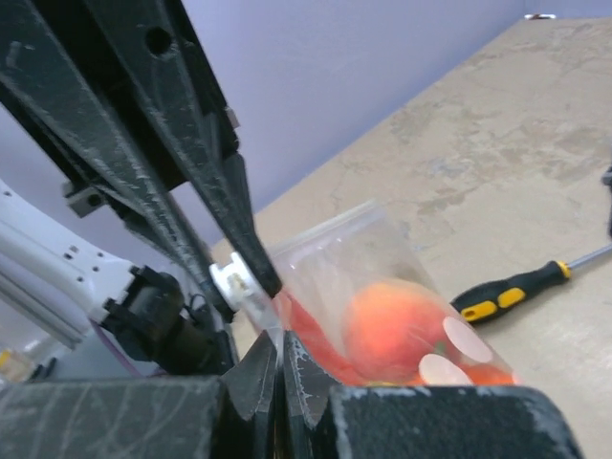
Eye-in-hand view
What distance separates pixel (x=280, y=153) from the camera?
[A] 5844 millimeters [B] 756 millimeters [C] 2956 millimeters [D] 1495 millimeters
Answer: [B]
Range to pixel (x=593, y=126)?
[A] 221 millimeters [B] 482 millimeters [C] 101 millimeters [D] 46 millimeters
Answer: [B]
Depth ordering question: pixel (x=104, y=319) in front of pixel (x=58, y=330) relative to the camera?
[A] No [B] Yes
Answer: [B]
Tell me which of pixel (x=115, y=88) and pixel (x=300, y=136) sits nearer to the lens.
[A] pixel (x=115, y=88) [B] pixel (x=300, y=136)
Answer: [A]
What's the range from the camera to pixel (x=22, y=303)?
[A] 687 millimeters [B] 416 millimeters [C] 1134 millimeters
Answer: [A]
